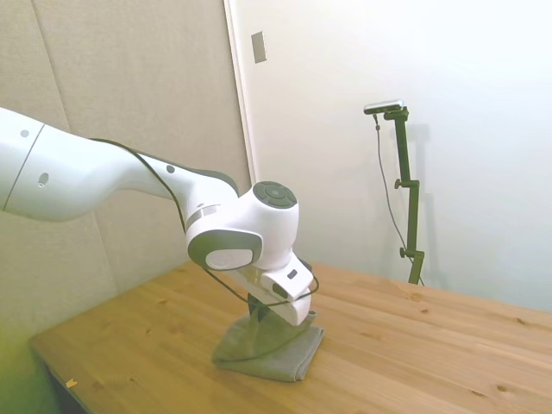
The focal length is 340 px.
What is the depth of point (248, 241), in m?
0.491
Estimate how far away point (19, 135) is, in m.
0.350
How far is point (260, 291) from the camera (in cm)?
64.1
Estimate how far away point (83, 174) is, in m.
0.383
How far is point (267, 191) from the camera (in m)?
0.499
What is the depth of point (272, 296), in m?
0.619
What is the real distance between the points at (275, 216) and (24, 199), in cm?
29.7
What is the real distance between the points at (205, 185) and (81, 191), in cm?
19.9
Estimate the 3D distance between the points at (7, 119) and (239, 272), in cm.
43.0
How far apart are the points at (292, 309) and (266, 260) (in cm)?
11.3
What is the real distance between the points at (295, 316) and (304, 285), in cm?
6.9
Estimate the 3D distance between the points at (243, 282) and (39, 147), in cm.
41.6
